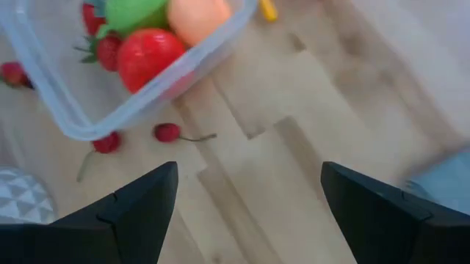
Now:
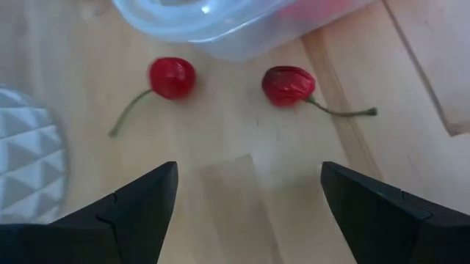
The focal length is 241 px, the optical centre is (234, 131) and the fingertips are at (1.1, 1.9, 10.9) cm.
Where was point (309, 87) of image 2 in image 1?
[178, 132]
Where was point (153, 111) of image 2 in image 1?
[99, 161]
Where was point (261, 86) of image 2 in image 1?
[155, 136]
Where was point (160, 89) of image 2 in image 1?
[101, 150]
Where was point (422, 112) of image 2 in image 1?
[236, 130]
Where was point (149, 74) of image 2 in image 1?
[92, 143]
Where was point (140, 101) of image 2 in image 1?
[90, 158]
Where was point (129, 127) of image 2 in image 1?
[88, 174]
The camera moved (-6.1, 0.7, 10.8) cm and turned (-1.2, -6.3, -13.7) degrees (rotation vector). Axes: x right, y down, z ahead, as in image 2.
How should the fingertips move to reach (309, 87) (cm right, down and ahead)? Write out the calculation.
Same point in image 1: (178, 132)
Lens distortion: small
Corrected for the turn = (178, 132) rotated by (1.2, 6.3, 13.7) degrees = (207, 117)
Disparity in x = 207 - 309 = -102 px
Pixels from centre = 207 - 234 = -27 px
Depth = (focal length * move right - pixels from centre * move ahead) / disparity = (241 * (-6.1) - (-27) * 10.8) / (-102) = (-1470.1 - (-291.6)) / (-102) = -1178.5 / (-102) = 11.6 cm
Right of the camera = (x - centre x) * depth / focal length = (309 - 234) * 11.6 / 241 = 3.6 cm
Down from the camera = (y - centre y) * depth / focal length = (87 - 131) * 11.6 / 241 = -2.1 cm
From the fingertips = (right, down, depth) - fingertips = (3.6, -2.1, 11.6) - (1.1, 1.9, 10.9) = (2.5, -4.0, 0.7) cm
Between the fingers? no
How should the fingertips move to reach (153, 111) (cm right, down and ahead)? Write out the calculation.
Same point in image 1: (99, 161)
Lens distortion: small
Corrected for the turn = (99, 161) rotated by (1.2, 6.3, 13.7) degrees = (129, 126)
Disparity in x = 129 - 153 = -24 px
Pixels from centre = 129 - 234 = -105 px
Depth = (focal length * move right - pixels from centre * move ahead) / disparity = (241 * (-6.1) - (-105) * 10.8) / (-24) = (-1470.1 - (-1134)) / (-24) = -336.1 / (-24) = 14.0 cm
Right of the camera = (x - centre x) * depth / focal length = (153 - 234) * 14.0 / 241 = -4.7 cm
Down from the camera = (y - centre y) * depth / focal length = (111 - 131) * 14.0 / 241 = -1.2 cm
From the fingertips = (right, down, depth) - fingertips = (-4.7, -1.2, 14.0) - (1.1, 1.9, 10.9) = (-5.8, -3.1, 3.1) cm
Between the fingers? no
